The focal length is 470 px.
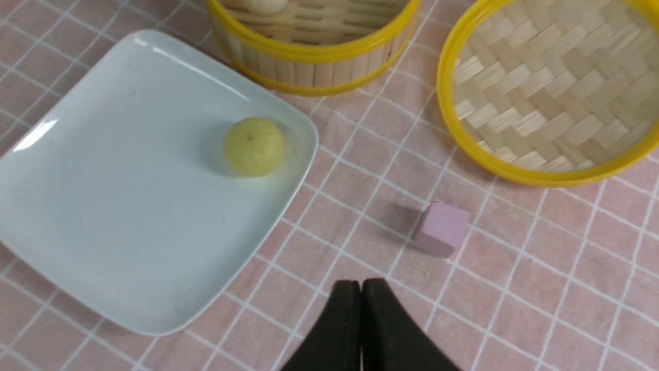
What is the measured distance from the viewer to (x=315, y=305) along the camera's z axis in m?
0.406

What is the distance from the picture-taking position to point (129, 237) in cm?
41.2

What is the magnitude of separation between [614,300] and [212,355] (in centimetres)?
35.4

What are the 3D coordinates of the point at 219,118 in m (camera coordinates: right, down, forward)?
(-0.118, -0.074, 0.458)

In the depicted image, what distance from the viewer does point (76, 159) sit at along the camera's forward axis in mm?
438

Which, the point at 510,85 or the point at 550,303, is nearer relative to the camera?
the point at 550,303

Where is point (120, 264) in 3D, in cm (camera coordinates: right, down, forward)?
(-18.8, 6.0, 40.1)

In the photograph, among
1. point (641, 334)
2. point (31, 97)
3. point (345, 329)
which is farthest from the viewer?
point (31, 97)

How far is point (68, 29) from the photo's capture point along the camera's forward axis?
0.510 m

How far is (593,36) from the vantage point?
1.560 ft

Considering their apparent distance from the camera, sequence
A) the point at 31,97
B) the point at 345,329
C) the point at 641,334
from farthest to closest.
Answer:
the point at 31,97 > the point at 641,334 > the point at 345,329

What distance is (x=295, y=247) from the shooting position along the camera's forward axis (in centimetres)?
42.7

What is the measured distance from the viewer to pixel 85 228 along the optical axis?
413mm

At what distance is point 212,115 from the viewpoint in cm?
45.9

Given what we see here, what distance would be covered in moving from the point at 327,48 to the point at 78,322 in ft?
1.047

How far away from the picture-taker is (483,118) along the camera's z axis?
0.483m

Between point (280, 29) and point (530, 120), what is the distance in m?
0.267

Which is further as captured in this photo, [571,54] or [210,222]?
[571,54]

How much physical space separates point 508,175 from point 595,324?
0.150 meters

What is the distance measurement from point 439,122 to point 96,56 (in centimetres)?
36.9

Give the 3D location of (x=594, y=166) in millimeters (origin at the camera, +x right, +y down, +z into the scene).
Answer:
(236, -25, 433)

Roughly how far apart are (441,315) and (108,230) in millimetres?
302
